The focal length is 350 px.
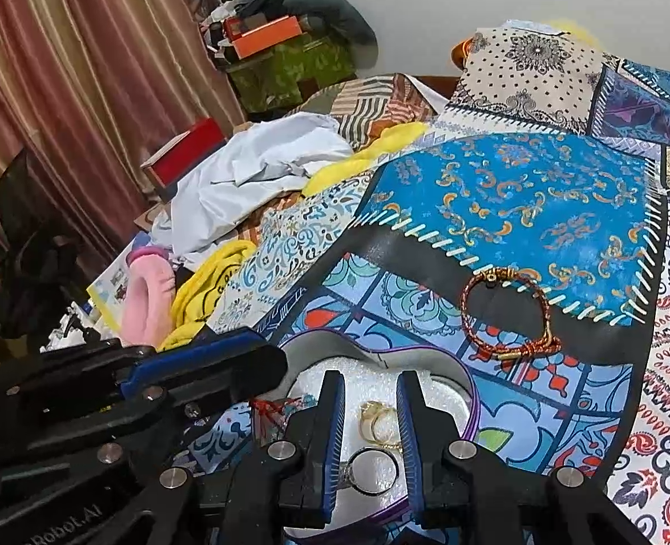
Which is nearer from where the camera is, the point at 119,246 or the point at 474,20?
the point at 474,20

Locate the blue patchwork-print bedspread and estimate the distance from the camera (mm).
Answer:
(519, 205), 226 mm

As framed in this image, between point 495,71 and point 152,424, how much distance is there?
23.35 inches

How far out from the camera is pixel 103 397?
0.354ft

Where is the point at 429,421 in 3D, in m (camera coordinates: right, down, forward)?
(0.025, 0.040, 0.087)

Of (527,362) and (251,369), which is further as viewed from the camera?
(527,362)

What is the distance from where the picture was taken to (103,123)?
1.268m

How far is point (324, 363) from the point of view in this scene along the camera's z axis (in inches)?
6.81

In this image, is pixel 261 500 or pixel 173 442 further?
pixel 173 442

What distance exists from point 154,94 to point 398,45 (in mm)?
1163

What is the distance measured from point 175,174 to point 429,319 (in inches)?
41.91

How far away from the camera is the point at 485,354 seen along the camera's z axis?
16.7 cm

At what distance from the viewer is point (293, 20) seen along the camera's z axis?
117.3 cm

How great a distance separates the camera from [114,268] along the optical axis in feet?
2.651

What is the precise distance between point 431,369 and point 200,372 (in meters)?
0.097

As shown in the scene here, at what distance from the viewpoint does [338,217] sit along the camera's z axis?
28.4cm

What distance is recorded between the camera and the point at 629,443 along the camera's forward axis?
88mm

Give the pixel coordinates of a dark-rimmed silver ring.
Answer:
[374,471]

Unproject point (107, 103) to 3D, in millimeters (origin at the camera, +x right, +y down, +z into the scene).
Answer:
(-1072, -797, 1251)
